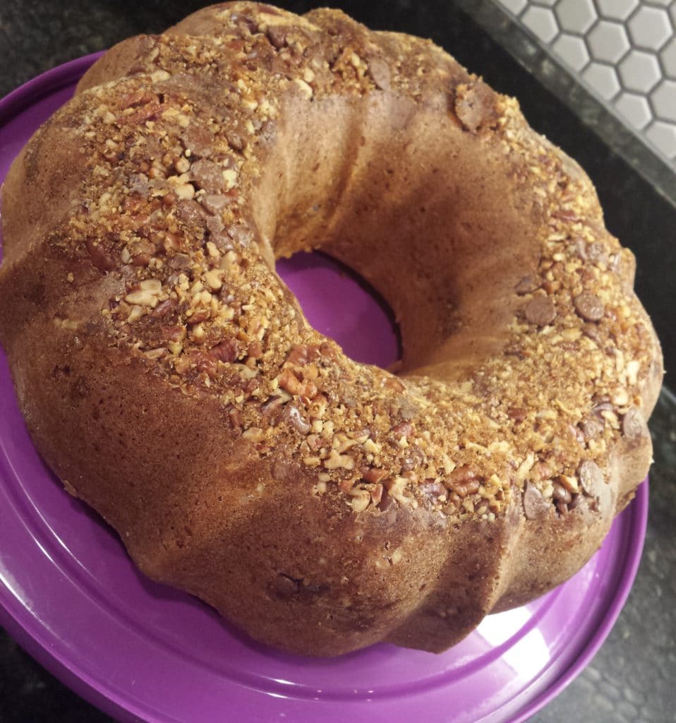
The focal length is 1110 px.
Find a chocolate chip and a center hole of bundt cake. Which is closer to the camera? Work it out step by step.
Chocolate chip: pixel (475, 106), depth ≈ 33.2 cm
Center hole of bundt cake: pixel (342, 307), depth ≈ 37.1 cm
Compare the depths: 33.2 < 37.1
Closer to the camera: chocolate chip
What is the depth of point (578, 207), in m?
0.333
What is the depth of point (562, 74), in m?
0.391
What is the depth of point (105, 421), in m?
0.280
